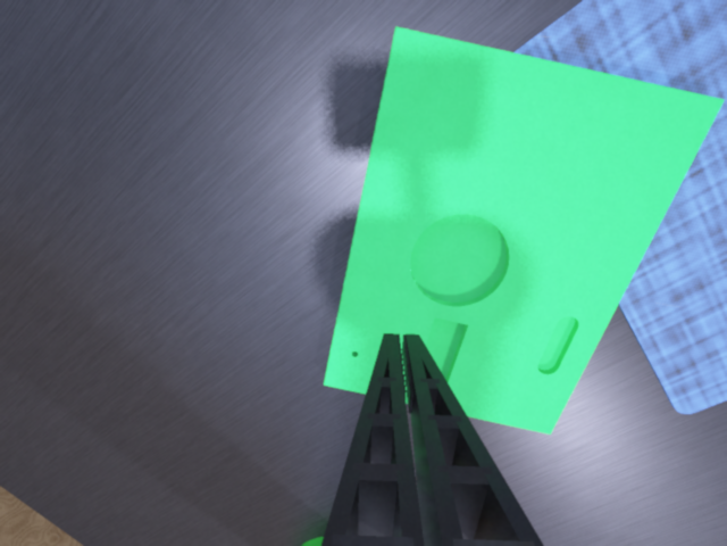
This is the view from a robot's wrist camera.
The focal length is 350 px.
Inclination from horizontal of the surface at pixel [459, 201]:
0 degrees
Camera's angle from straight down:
21 degrees
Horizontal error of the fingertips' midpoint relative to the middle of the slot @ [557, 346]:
4.3 in
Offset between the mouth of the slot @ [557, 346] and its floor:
0.2 in
